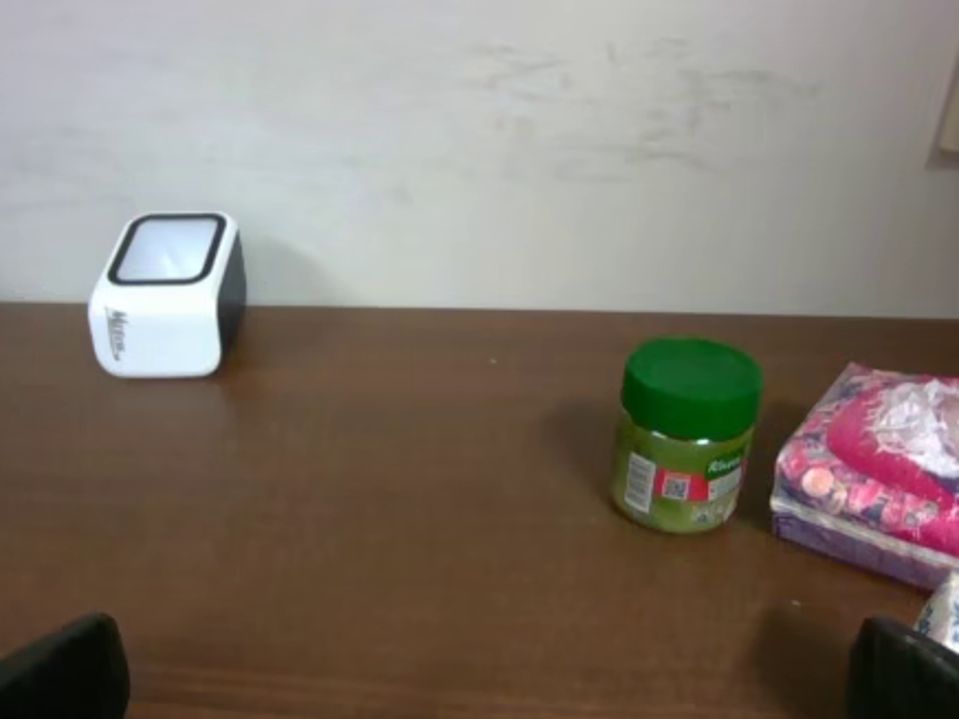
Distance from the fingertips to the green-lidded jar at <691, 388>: 26 cm.
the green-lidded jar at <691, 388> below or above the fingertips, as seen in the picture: Above.
